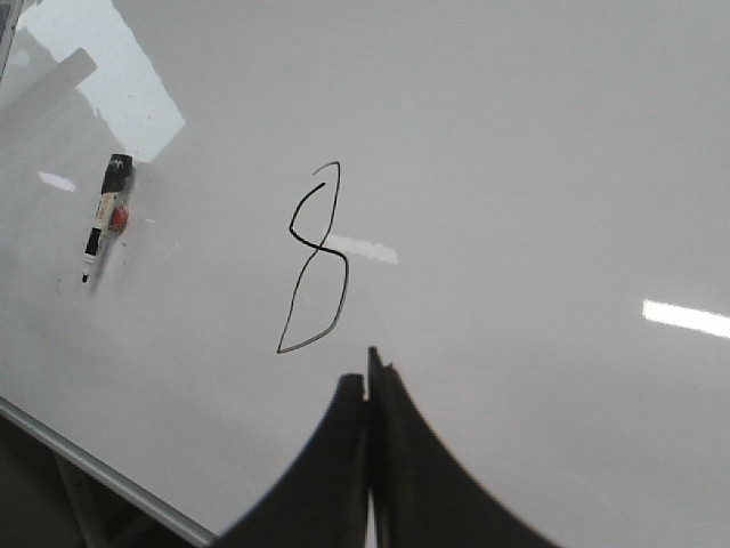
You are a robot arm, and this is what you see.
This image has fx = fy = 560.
Of the spot at [711, 371] and the marker near [102, 217], the more distant from the viewpoint is the marker near [102, 217].
Of the spot at [197, 53] and the spot at [333, 271], the camera is closer to the spot at [333, 271].
From the lens, the spot at [383, 72] is about 0.481 metres away.
